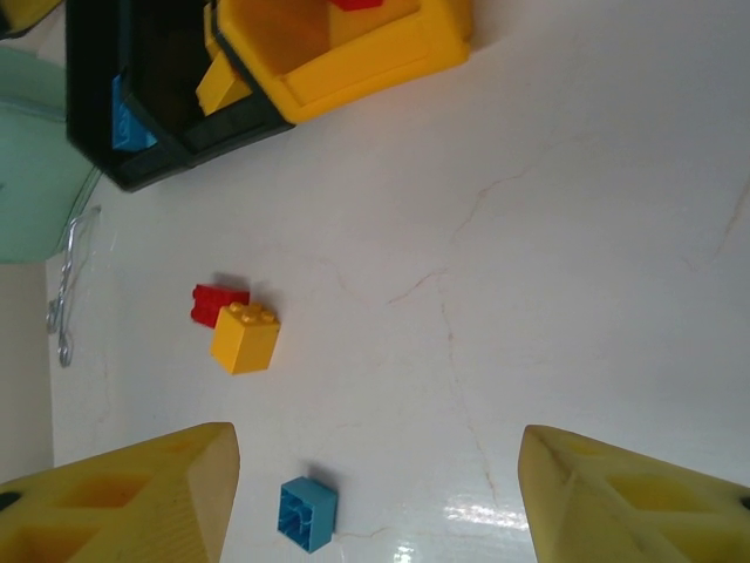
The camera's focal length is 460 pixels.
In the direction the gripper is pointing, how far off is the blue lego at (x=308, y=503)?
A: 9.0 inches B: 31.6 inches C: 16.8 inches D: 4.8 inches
D
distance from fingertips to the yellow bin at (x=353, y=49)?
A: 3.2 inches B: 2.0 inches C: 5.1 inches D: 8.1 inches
D
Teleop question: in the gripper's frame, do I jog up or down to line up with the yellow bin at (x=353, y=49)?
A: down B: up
B
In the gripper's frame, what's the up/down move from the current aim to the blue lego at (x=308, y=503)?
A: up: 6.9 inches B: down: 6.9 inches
B
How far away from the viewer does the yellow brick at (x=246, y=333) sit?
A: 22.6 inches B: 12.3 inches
B
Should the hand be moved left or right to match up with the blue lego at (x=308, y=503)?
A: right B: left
B
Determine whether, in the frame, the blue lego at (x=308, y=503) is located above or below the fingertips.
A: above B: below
B
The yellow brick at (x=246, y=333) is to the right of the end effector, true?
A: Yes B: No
B
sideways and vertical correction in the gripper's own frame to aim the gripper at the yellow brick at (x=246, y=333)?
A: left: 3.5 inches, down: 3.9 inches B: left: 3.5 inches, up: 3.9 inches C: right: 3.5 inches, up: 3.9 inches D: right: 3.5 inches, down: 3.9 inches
A
